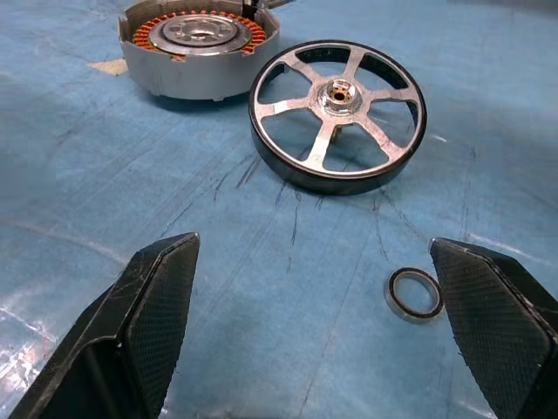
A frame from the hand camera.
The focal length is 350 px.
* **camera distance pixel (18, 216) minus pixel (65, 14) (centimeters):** -14
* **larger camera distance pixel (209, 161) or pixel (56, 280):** pixel (209, 161)
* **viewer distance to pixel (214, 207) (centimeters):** 15
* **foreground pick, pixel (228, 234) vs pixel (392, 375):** pixel (392, 375)
